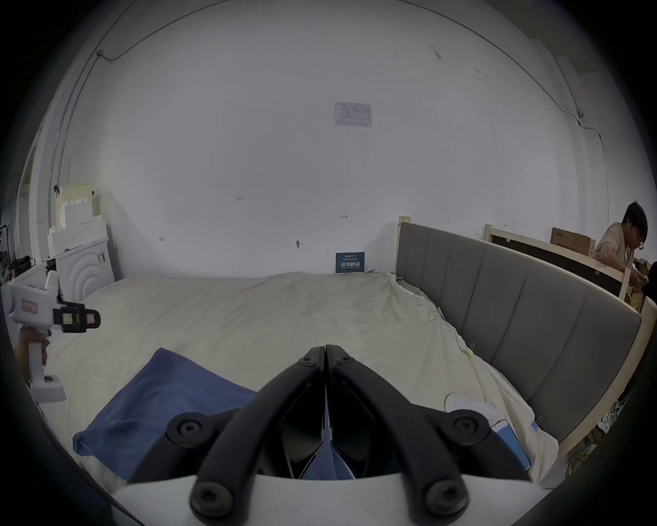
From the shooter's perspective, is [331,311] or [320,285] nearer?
[331,311]

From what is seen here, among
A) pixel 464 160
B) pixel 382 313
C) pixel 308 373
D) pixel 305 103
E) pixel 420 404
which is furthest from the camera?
pixel 464 160

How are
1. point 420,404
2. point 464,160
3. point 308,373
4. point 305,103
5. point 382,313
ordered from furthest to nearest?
point 464,160, point 305,103, point 382,313, point 420,404, point 308,373

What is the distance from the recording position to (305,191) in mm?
1052

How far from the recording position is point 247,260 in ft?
3.70

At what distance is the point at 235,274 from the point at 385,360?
3.370 feet

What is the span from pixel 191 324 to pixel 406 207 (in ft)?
4.20

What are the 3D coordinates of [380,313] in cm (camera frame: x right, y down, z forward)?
(18.8, 18.1, 68.1)

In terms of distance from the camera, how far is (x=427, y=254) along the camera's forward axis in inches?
29.73

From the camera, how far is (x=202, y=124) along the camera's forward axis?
0.85 meters

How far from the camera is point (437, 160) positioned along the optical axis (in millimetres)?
1051

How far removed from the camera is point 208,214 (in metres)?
1.02

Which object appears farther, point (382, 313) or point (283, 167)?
point (283, 167)

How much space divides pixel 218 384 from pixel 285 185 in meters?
0.99

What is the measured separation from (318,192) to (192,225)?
823 millimetres

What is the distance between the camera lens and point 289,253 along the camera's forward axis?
3.751ft

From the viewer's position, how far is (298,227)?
1107 mm

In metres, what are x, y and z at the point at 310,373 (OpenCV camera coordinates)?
(-0.008, 0.049, 0.077)

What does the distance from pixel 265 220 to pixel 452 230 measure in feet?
4.14

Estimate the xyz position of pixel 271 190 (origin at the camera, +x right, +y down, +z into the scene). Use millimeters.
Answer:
(-326, -417, 1032)

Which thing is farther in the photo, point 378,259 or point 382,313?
point 378,259

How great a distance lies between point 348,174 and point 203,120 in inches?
39.72

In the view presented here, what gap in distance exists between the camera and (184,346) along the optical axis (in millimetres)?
467
